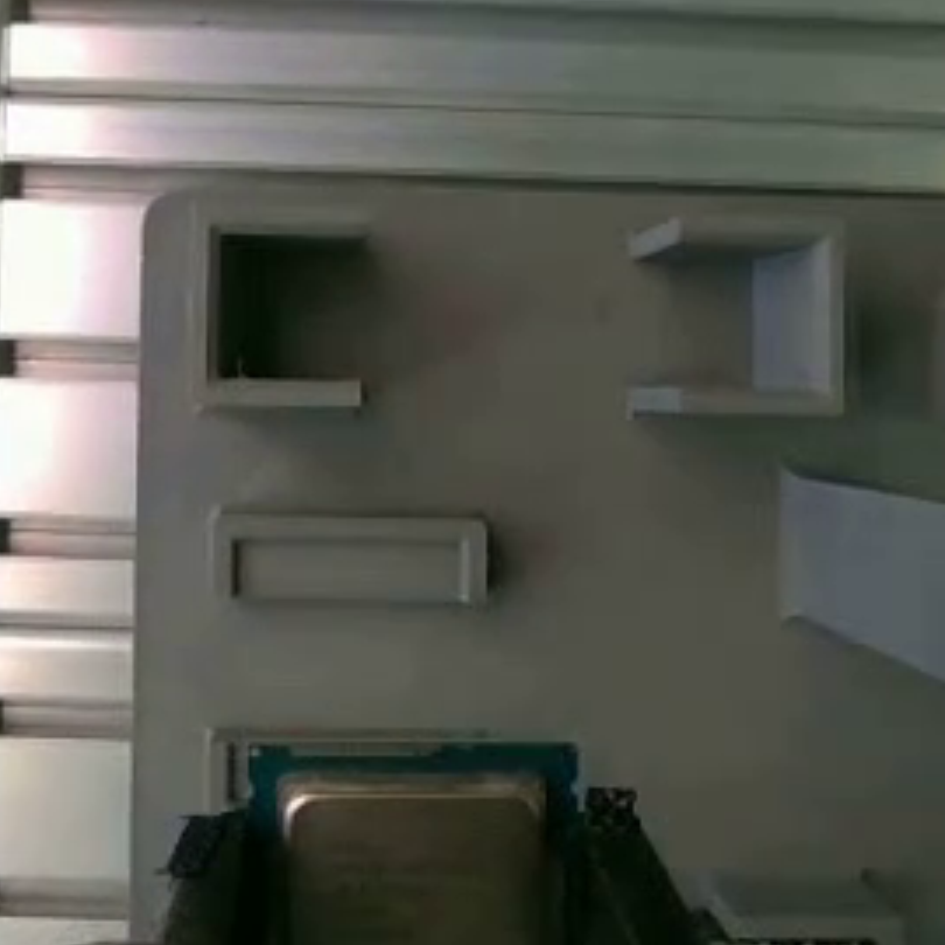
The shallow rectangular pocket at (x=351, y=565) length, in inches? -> 2.3 in
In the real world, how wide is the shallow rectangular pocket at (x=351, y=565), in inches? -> 0.7 in
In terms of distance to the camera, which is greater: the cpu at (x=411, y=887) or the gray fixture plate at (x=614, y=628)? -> the gray fixture plate
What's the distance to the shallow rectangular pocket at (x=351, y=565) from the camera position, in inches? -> 11.6 in
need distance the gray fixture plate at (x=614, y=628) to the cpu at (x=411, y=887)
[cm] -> 16.4 cm
